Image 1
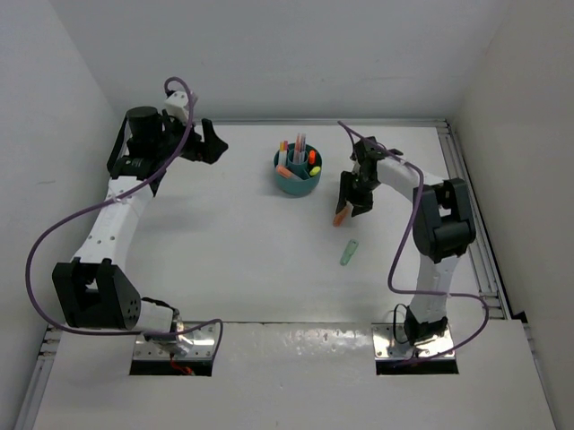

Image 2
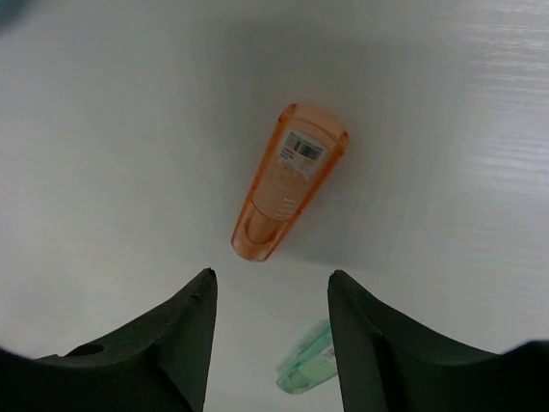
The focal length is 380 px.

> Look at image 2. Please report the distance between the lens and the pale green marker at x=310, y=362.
224 mm
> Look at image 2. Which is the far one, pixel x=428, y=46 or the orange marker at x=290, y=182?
the orange marker at x=290, y=182
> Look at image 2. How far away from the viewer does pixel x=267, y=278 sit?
207 mm
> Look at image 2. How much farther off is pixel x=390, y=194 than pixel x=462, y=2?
44 mm
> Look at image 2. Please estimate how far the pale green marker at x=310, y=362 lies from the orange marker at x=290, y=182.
128 mm
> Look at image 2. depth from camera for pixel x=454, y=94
124 mm
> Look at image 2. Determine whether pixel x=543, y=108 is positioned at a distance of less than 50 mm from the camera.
no
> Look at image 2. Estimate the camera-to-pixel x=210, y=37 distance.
137 mm
